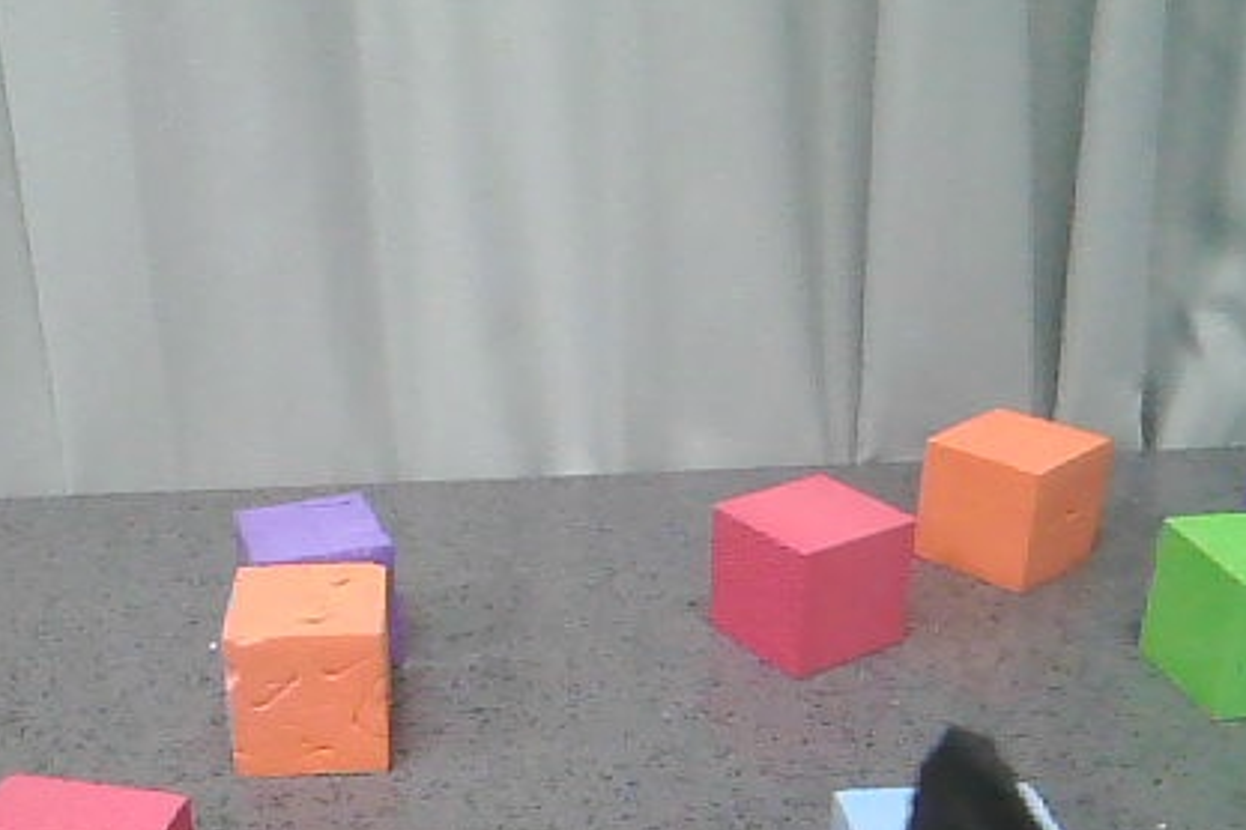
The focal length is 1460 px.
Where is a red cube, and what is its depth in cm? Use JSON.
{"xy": [808, 553], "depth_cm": 59.4}
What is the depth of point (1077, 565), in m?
0.706
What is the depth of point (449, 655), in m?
0.650
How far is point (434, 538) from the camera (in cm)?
76.2
